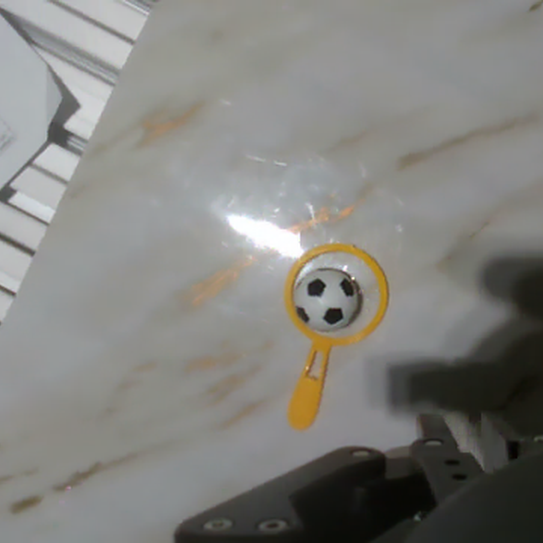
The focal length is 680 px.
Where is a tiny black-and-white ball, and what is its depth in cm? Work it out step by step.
Location: (328, 299)
Endpoints: (294, 300), (361, 300)
Span in the image = 361 − 294 = 67 px
Actual span ≈ 3.6 cm
Distance = focal length × actual span ÷ span in the image = 680 × 3.6 ÷ 67 = 36.5 cm
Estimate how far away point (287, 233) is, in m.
0.397
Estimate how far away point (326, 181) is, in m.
0.396
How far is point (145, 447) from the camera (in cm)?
40.0
